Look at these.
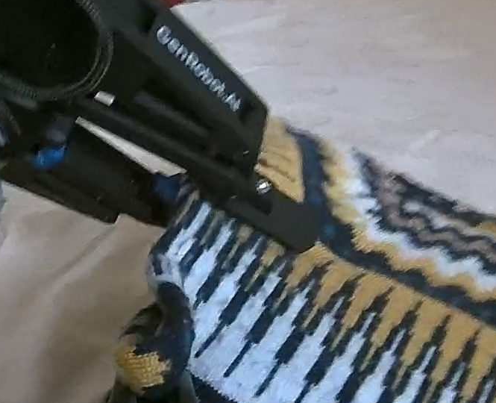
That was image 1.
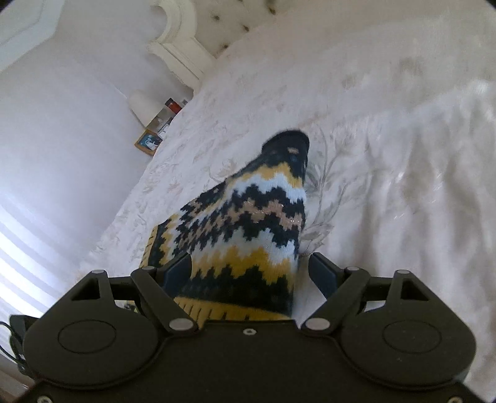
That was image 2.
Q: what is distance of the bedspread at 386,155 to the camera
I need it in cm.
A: About 15.3 centimetres
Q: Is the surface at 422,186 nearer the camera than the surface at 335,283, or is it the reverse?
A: The surface at 335,283
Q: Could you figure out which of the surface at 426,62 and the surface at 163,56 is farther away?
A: The surface at 163,56
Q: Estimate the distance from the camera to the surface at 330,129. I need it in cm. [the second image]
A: About 21.5 centimetres
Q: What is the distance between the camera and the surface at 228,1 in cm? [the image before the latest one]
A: About 106.7 centimetres
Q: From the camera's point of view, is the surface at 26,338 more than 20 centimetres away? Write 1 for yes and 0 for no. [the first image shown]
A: 1
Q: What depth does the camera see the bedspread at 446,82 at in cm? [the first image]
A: About 63.0 centimetres
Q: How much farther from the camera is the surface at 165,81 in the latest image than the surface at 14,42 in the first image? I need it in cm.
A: 113.0 centimetres
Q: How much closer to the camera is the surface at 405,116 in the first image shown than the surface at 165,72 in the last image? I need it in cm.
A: 65.7 centimetres
